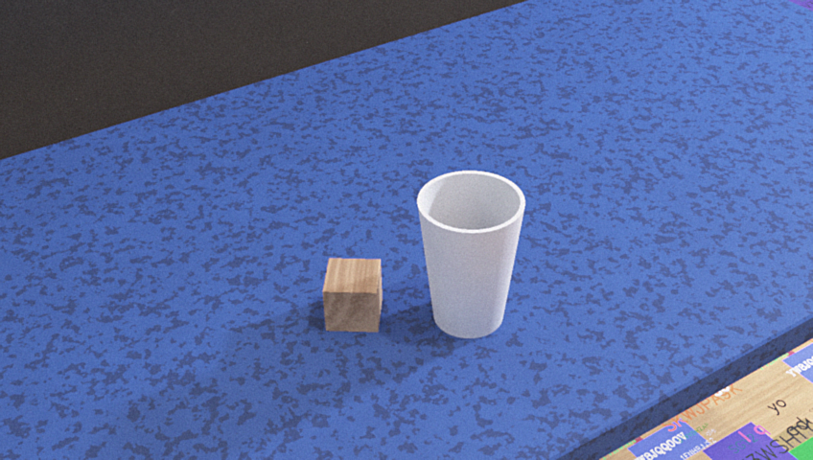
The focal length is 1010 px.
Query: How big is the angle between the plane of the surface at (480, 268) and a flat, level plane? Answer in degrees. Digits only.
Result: 84
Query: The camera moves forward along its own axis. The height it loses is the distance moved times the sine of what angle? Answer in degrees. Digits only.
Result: 37
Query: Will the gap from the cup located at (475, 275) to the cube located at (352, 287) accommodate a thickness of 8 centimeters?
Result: No
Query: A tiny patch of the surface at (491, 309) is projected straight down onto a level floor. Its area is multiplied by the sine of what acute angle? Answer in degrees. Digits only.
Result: 6
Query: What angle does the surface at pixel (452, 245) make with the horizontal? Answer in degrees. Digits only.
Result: 84
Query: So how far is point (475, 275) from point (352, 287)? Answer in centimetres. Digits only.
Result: 9
